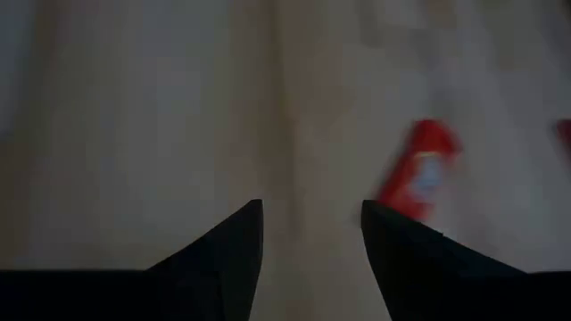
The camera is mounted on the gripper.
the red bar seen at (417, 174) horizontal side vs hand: right
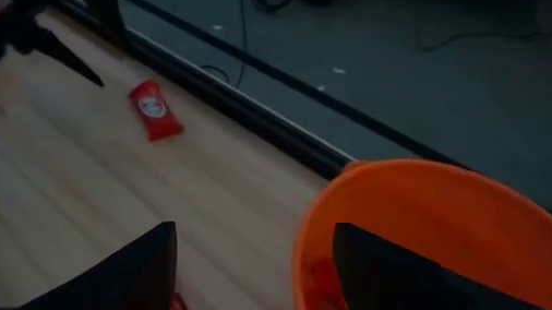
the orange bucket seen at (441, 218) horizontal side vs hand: right
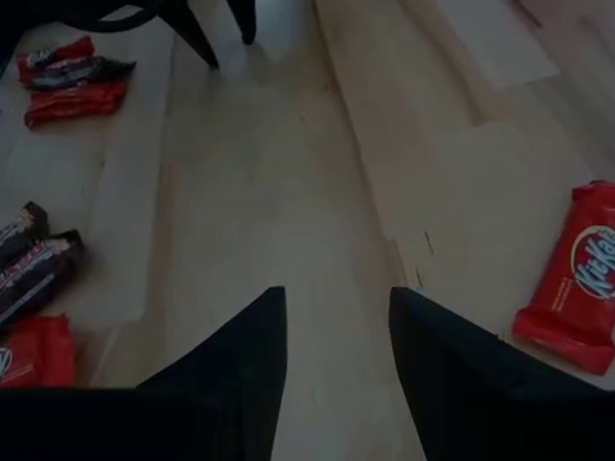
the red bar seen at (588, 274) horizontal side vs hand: right
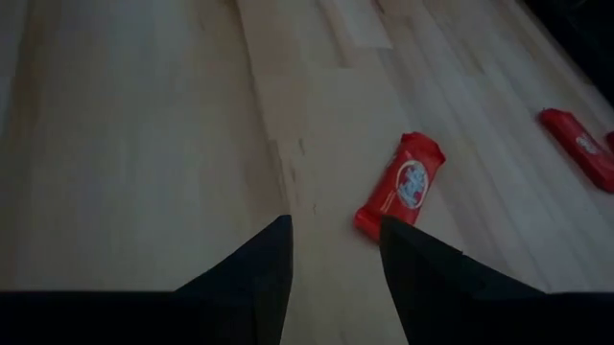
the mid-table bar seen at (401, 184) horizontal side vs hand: right
